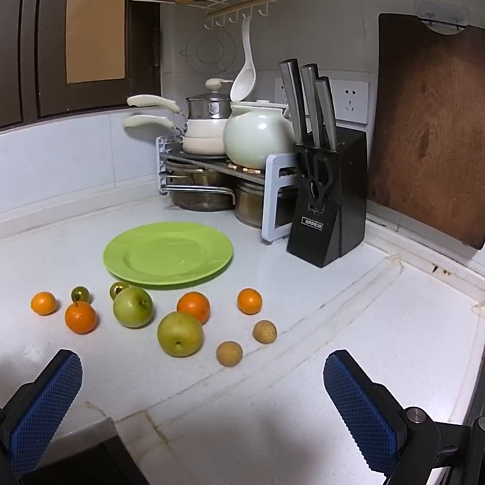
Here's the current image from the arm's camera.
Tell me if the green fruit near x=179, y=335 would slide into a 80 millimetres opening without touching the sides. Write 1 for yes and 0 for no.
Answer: 1
